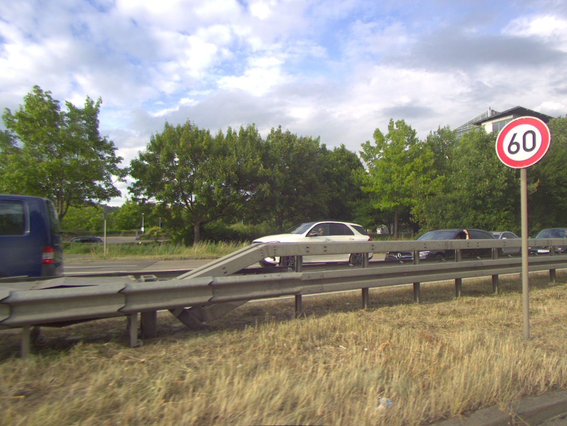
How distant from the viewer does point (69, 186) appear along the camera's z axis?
23.3 m

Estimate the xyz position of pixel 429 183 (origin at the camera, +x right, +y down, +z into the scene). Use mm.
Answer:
(14614, -2835, 34571)

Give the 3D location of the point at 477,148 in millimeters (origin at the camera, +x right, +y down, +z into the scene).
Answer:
(19479, -6156, 34549)

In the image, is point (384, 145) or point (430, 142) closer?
point (384, 145)

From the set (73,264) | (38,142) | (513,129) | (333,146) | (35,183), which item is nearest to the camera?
(513,129)

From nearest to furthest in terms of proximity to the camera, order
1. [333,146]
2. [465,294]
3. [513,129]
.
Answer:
[513,129] < [465,294] < [333,146]

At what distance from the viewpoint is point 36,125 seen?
2207cm

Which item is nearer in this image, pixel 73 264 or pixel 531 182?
pixel 73 264

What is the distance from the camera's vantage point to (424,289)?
7808mm

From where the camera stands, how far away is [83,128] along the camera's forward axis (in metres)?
23.7

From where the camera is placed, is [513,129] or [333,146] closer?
[513,129]

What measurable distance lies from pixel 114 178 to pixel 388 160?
84.1ft

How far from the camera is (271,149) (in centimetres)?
3443

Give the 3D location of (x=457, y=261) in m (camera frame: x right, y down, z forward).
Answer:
(3.42, 0.92, 6.76)

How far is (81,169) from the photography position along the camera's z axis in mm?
22411

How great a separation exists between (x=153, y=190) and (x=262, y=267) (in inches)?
902

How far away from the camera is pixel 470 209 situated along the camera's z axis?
32.2m

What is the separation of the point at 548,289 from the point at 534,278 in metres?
1.88

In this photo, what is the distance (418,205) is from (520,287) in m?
26.8

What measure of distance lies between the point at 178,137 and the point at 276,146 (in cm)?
1188

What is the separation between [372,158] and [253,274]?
3378 cm

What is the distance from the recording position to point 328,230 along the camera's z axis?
43.4ft

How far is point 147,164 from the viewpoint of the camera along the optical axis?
24.6 metres
